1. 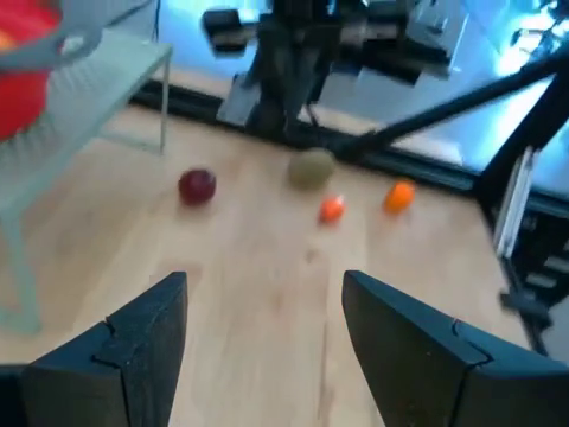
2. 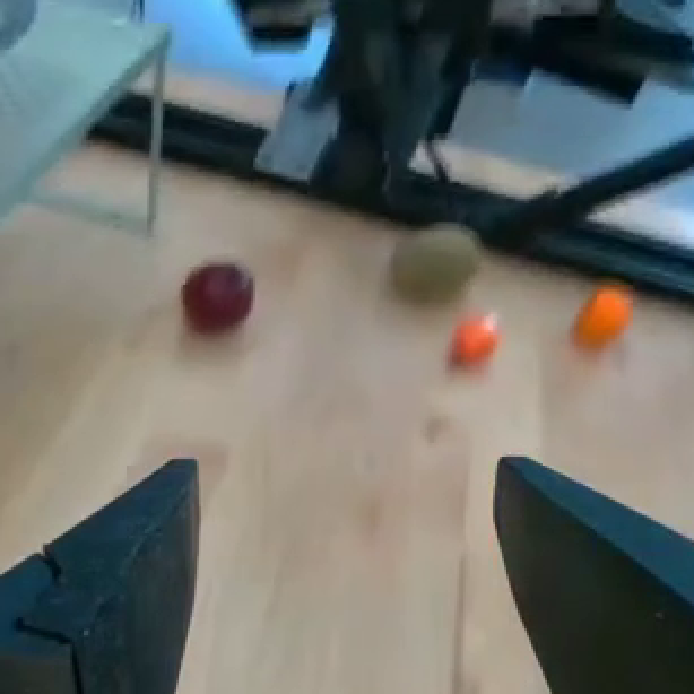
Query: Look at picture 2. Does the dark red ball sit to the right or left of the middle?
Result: left
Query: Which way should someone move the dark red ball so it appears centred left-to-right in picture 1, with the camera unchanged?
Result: right
